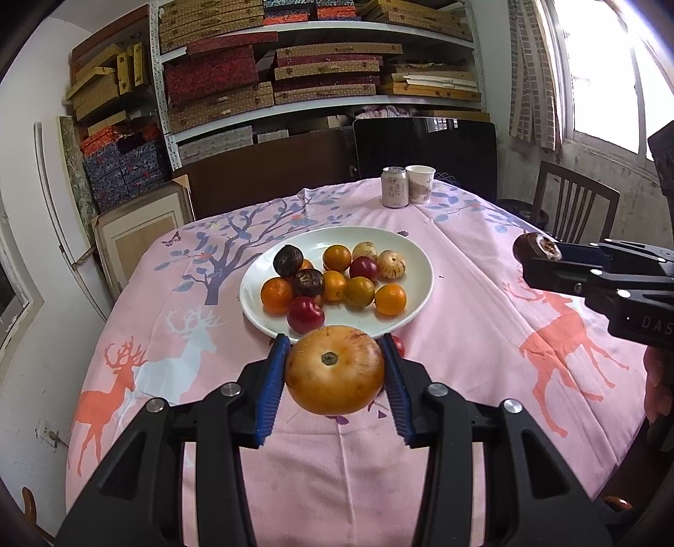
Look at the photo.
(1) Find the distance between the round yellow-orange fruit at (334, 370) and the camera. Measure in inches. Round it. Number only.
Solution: 4
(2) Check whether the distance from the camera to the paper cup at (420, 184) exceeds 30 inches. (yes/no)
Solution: No.
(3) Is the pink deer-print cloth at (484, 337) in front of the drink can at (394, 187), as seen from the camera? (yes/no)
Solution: Yes.
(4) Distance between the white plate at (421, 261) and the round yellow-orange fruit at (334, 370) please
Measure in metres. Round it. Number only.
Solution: 0.28
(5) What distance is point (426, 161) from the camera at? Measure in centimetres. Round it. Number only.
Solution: 124
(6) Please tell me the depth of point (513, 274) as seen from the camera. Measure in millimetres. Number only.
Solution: 329
